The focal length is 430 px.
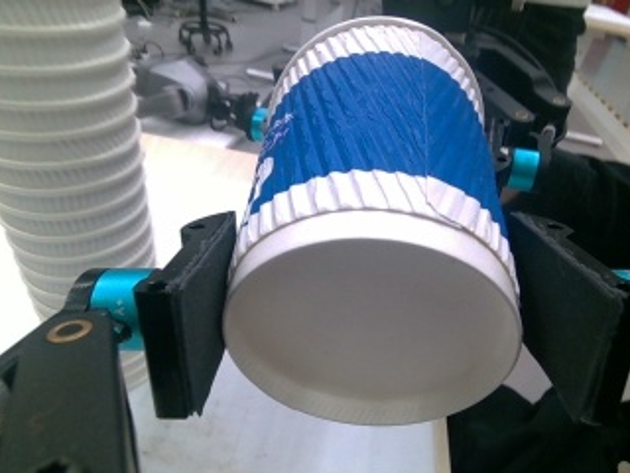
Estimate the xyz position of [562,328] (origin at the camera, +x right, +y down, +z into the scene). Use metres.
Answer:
(0.048, 0.018, 0.081)

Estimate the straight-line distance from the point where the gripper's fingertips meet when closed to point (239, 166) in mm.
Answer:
524

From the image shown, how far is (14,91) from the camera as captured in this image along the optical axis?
186 millimetres

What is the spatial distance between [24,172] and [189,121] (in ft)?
6.428

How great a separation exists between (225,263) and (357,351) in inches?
1.36

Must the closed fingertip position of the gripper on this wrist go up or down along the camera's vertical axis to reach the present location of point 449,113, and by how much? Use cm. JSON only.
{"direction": "up", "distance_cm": 3.7}

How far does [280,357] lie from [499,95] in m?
0.150

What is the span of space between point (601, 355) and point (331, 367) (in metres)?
0.052

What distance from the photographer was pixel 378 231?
0.072 metres

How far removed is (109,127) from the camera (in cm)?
21.1

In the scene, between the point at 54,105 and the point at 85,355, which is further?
the point at 54,105

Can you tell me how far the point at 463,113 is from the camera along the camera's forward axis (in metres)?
0.108

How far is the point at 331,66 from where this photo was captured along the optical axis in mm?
122

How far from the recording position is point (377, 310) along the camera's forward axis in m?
0.082

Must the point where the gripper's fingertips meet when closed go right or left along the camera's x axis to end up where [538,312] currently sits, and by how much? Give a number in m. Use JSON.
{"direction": "right", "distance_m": 0.033}

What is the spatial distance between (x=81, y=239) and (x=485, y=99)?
215 mm

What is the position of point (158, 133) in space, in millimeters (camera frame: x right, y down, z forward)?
(-698, -462, 1936)

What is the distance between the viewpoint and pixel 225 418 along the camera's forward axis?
0.316 meters

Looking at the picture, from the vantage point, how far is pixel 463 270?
0.242ft

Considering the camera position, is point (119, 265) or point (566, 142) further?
point (566, 142)

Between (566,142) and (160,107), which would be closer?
(160,107)

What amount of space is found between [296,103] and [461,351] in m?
0.074

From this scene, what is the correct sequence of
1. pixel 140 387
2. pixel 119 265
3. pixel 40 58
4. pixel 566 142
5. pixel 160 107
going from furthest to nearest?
pixel 566 142, pixel 160 107, pixel 140 387, pixel 119 265, pixel 40 58

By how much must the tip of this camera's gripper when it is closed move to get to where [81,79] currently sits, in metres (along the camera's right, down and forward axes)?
(-0.117, -0.076, 0.078)

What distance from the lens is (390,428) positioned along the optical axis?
1.058 ft

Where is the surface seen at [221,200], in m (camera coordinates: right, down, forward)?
(-0.116, -0.046, 0.540)

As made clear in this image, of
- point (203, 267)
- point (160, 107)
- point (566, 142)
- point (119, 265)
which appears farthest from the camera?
point (566, 142)
